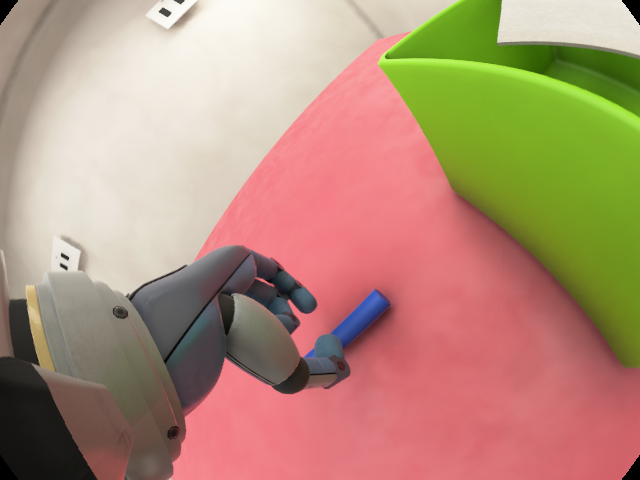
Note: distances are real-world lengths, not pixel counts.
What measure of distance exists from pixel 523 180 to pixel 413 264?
9.9cm

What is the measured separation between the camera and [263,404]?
0.182m

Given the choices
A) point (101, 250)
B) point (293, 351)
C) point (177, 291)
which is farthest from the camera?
point (101, 250)

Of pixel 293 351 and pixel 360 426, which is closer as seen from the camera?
pixel 293 351

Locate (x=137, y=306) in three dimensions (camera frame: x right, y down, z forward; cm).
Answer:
(-5.2, 1.9, 5.0)

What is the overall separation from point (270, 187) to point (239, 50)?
3.401ft

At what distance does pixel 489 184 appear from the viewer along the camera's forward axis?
91mm

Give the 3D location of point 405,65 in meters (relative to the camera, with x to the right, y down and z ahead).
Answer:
(0.034, -0.069, 0.069)

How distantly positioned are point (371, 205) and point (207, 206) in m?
1.242

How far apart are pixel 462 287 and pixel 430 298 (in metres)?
0.022

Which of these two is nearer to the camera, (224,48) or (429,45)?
(429,45)

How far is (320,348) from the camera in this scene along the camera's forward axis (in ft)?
0.378

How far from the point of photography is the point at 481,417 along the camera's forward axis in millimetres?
76

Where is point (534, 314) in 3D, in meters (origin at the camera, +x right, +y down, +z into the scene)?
(0.115, 0.040, 0.082)

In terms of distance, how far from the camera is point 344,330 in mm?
149

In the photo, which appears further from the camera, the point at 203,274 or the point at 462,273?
the point at 462,273

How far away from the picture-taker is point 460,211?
0.142 metres

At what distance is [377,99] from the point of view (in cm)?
28.8

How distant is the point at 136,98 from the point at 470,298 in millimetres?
1410

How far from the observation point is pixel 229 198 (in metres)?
1.257

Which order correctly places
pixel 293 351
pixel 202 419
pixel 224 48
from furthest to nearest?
1. pixel 224 48
2. pixel 202 419
3. pixel 293 351

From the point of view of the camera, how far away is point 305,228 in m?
0.262

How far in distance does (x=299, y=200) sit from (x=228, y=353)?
24.8 cm
